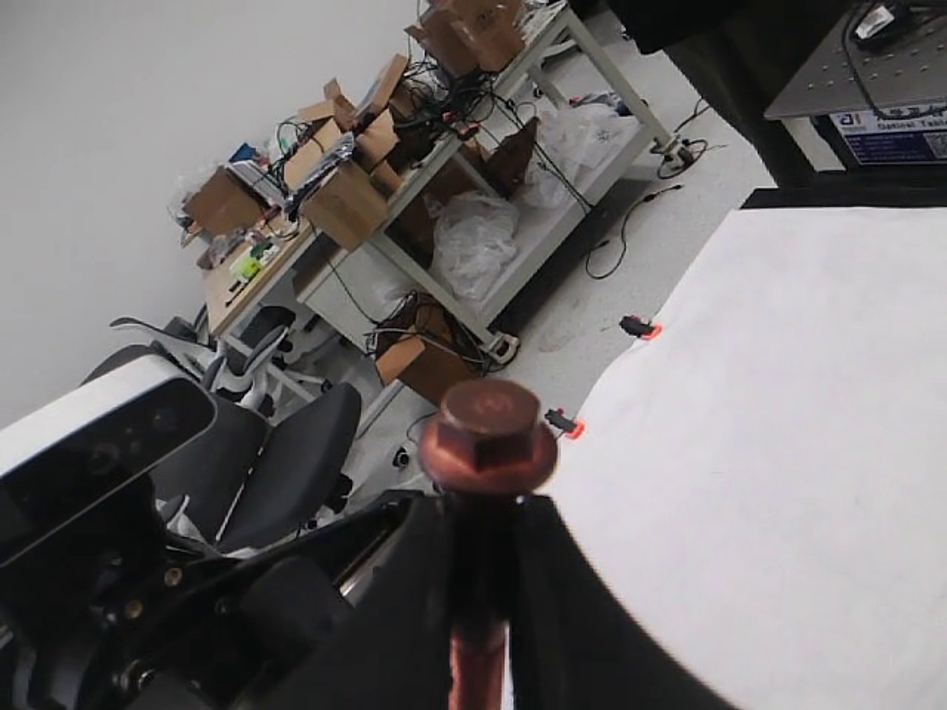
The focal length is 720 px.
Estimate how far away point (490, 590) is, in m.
0.102
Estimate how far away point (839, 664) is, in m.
0.419
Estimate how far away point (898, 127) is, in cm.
66.4
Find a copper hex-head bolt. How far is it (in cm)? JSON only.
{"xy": [489, 444], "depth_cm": 9.3}
